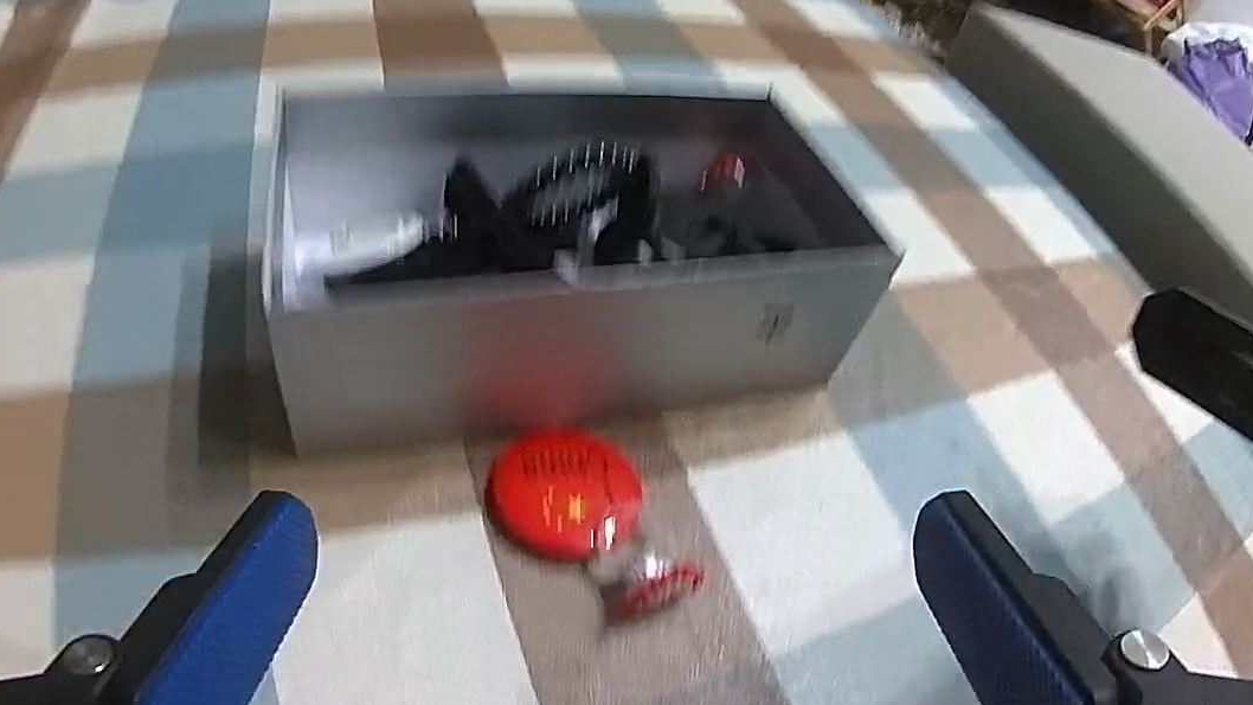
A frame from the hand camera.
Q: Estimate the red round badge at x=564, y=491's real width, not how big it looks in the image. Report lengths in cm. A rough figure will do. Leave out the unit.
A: 4
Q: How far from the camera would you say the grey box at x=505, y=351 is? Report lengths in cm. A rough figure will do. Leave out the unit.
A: 18
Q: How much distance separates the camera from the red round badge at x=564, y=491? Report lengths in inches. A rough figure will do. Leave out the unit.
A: 8
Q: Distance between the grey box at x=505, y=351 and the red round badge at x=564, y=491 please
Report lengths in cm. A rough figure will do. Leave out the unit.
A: 4
